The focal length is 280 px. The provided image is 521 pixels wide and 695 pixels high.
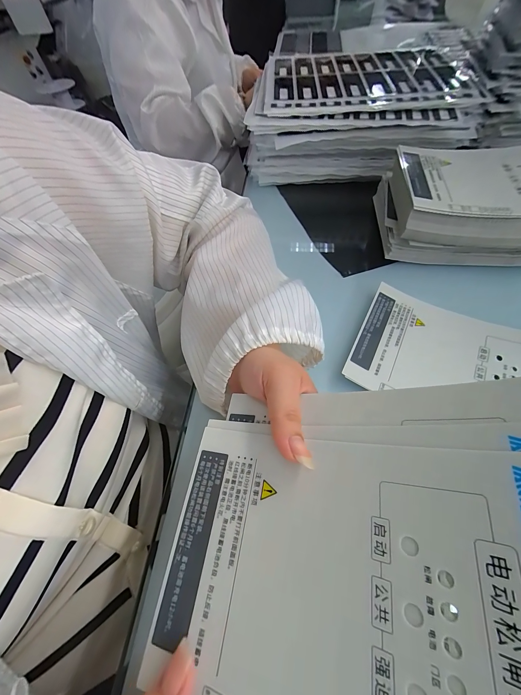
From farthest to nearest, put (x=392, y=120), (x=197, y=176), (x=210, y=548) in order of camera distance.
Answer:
(x=392, y=120) → (x=197, y=176) → (x=210, y=548)

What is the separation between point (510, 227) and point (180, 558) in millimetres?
406

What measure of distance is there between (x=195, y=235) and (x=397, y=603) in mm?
317

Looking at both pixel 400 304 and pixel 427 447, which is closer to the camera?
pixel 427 447

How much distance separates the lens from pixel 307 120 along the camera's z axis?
36.1 centimetres

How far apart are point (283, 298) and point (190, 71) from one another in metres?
0.68

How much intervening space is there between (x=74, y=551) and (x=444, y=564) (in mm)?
259

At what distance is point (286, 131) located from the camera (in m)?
0.36

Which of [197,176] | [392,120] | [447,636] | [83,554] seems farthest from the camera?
[392,120]

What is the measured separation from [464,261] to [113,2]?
2.440ft

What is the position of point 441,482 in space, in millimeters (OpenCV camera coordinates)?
(82, 61, 125)

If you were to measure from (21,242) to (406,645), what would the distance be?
288 millimetres

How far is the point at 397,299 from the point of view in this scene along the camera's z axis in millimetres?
304

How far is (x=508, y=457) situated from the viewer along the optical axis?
4.50 inches

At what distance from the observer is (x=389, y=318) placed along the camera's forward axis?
292mm

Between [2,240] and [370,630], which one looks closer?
[370,630]

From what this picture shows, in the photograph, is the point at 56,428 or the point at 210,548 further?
the point at 56,428

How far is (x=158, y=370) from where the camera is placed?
13.31 inches

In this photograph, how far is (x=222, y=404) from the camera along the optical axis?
0.726ft

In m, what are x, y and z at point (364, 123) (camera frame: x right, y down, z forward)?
(0.135, -0.289, 0.356)

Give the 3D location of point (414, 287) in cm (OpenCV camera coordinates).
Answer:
(20.4, -7.9, 36.5)

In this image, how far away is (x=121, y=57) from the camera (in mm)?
496

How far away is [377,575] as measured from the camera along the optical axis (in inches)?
4.86
